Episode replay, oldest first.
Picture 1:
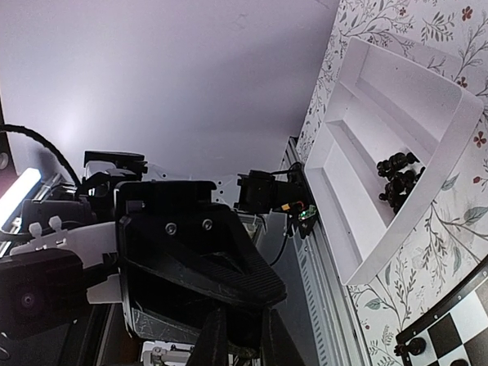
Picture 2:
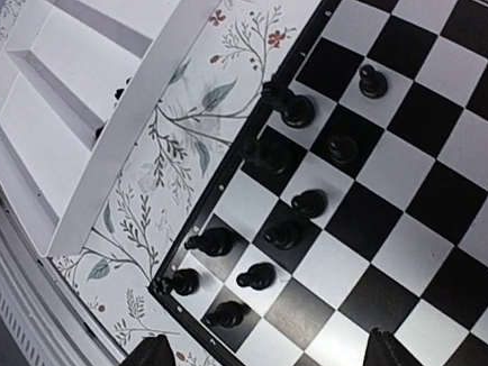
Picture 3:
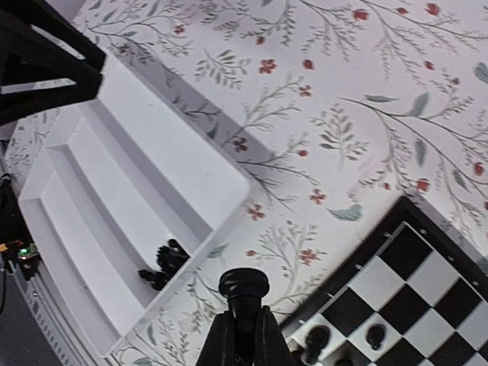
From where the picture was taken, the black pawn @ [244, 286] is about 9.5 cm away.
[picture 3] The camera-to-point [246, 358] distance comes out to 8.5 cm.
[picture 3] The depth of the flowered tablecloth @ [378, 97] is 22.3 cm.
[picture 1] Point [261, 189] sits 56.1 cm from the camera.
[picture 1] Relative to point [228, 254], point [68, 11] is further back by 38.6 cm.
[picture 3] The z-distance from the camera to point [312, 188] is 23.9 cm.
